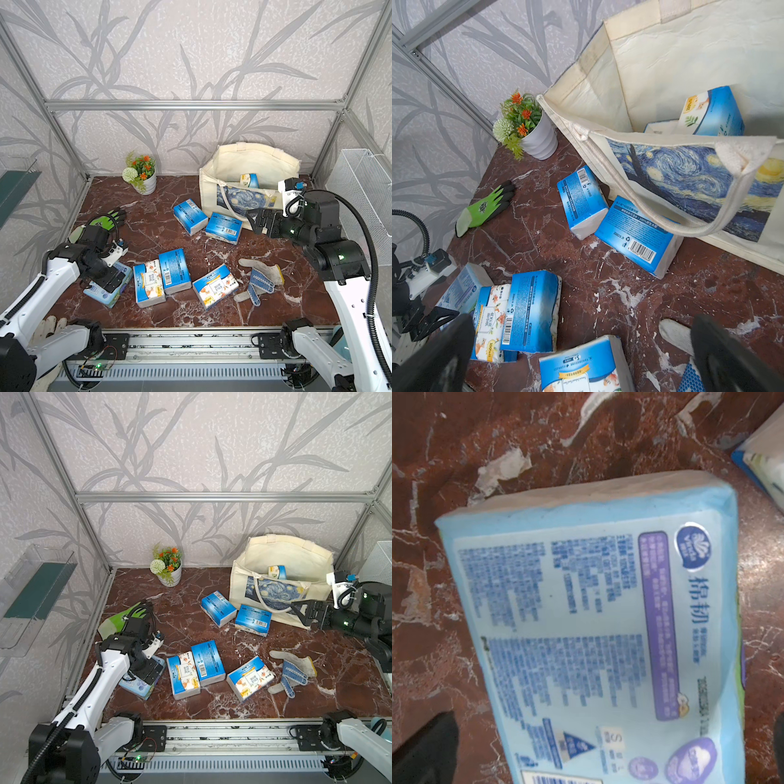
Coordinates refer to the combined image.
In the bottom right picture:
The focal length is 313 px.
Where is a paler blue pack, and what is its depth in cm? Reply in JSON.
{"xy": [598, 613], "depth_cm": 10.2}
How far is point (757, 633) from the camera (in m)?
0.16
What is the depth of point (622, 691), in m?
0.11
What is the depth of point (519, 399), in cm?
14.4
